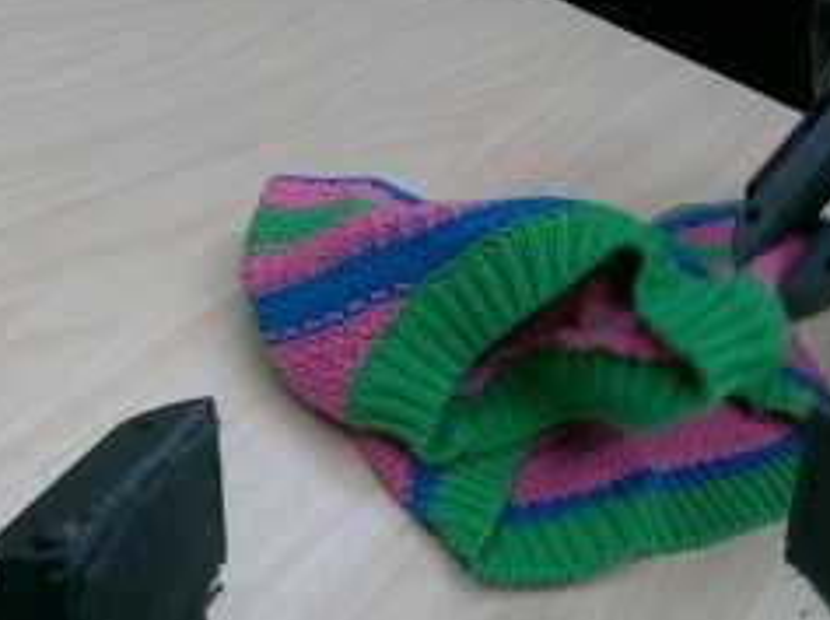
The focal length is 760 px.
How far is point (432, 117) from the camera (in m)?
0.34
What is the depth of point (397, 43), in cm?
38.9
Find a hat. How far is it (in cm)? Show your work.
Position in the image: (453, 306)
Opposite edges: (519, 586), (546, 199)
Apparent span = sqrt((546 - 519)^2 + (586 - 199)^2) = 388 px
Actual span: about 9.1 cm
Depth = focal length * actual span / apparent span = 760 * 9.1 / 388 = 17.8 cm
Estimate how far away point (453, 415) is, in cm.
19.5
